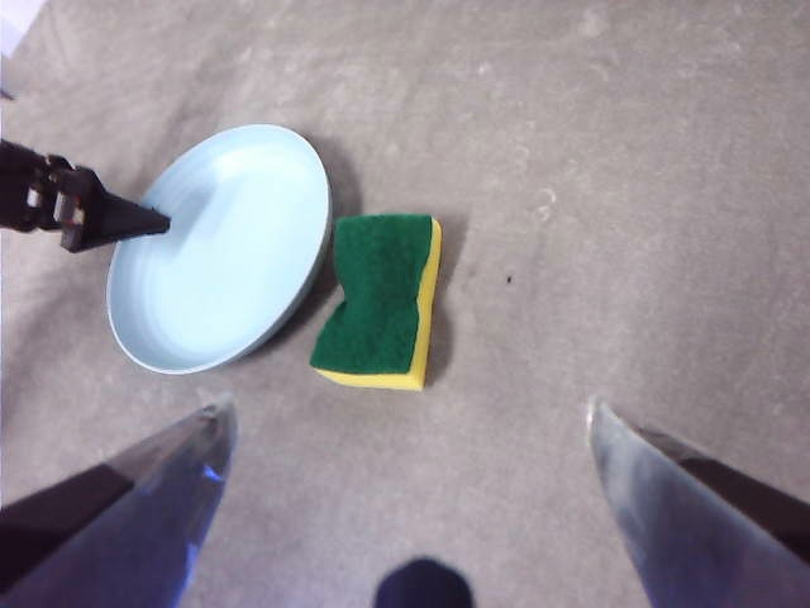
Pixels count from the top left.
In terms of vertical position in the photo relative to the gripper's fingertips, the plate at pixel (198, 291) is further up.
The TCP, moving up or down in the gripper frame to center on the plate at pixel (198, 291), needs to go 8 cm down.
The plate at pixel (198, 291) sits 34 cm from the gripper's fingertips.
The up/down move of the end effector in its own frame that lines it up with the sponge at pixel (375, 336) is 4 cm down.
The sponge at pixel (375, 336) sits 14 cm from the gripper's fingertips.
